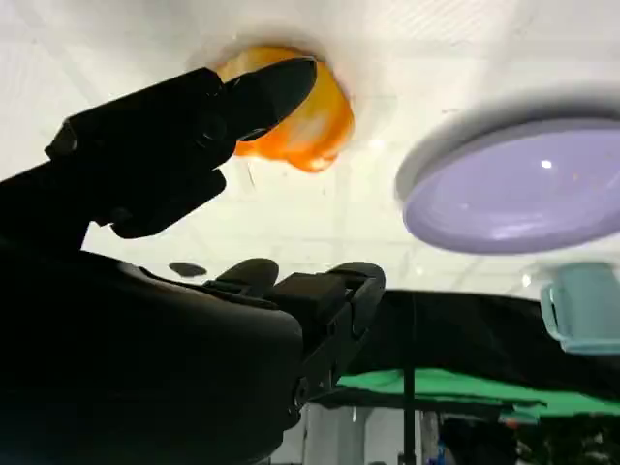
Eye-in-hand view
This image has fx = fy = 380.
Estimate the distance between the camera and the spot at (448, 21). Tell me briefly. 7.5 inches, roughly.
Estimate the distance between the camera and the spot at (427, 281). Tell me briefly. 22.0 inches, roughly.
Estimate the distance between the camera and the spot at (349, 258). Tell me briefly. 19.5 inches, roughly.
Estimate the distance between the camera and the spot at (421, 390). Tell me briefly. 40.3 inches, roughly.
